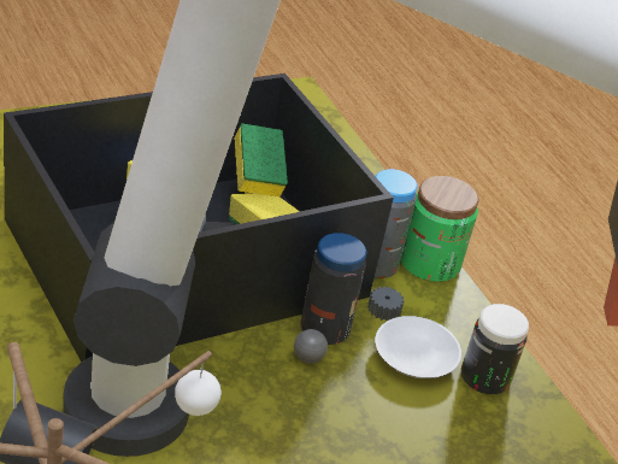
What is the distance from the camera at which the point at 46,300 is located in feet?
5.11

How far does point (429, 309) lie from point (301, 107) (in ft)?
1.08

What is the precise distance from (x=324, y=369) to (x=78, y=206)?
428 mm

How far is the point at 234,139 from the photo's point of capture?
5.797 feet

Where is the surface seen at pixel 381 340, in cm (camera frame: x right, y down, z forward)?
(9.2, 13.9, 157.0)

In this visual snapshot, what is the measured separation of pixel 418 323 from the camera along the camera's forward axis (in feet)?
5.26

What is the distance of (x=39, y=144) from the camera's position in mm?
1610

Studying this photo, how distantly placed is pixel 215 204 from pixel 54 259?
1.067ft

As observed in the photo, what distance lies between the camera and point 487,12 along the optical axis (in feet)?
3.42

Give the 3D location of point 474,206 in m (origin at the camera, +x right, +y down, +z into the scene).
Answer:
(0.221, -0.034, 1.643)

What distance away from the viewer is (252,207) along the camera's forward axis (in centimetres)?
163.9

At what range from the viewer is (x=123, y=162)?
5.563ft

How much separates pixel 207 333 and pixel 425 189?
0.36 metres

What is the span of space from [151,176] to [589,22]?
43.1 centimetres

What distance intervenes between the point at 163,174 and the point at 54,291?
1.346ft

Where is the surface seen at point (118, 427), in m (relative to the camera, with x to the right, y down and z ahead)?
(-0.211, 0.216, 1.366)

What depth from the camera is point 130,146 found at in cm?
168.5

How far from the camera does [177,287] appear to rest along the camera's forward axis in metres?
1.28
